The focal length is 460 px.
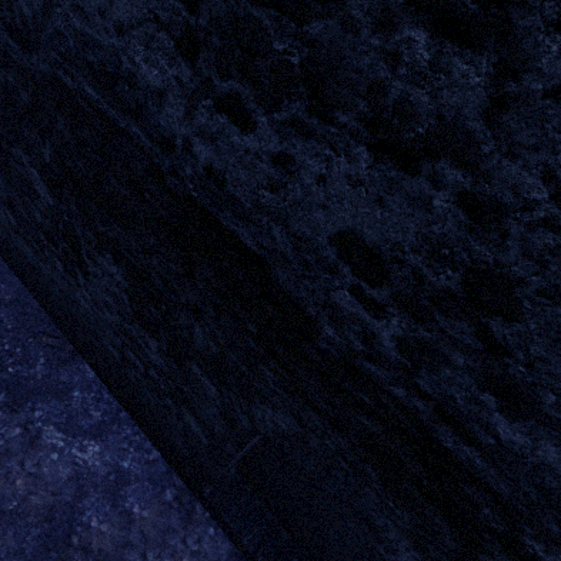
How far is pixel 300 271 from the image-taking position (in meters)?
2.26

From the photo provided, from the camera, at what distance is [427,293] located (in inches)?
76.0

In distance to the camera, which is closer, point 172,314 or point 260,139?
point 260,139

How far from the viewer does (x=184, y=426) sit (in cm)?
344

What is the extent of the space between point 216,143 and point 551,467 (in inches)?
78.1

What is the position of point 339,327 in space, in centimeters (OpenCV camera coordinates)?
(26, 23, 224)

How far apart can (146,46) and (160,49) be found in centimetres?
11

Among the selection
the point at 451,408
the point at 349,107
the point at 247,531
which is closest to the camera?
the point at 349,107

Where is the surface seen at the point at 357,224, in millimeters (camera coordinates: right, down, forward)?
(304, -224, 2003)

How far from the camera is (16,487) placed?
10.3 ft

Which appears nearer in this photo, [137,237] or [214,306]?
[214,306]

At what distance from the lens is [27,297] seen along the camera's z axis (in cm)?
434

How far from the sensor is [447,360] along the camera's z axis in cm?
198

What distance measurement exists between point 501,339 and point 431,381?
1.17ft

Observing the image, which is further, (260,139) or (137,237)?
(137,237)

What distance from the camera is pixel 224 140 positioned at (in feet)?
7.39

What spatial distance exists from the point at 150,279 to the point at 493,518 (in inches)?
90.2

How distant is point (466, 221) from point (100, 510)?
3284 millimetres

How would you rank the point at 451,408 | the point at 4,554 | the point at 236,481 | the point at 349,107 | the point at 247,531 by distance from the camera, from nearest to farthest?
the point at 349,107
the point at 451,408
the point at 4,554
the point at 247,531
the point at 236,481

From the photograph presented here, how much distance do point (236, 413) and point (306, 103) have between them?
1938 millimetres

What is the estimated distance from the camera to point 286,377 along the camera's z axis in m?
2.57

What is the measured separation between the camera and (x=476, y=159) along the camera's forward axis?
1.67 m

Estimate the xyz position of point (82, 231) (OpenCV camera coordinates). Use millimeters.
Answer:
(-1529, -368, 3342)
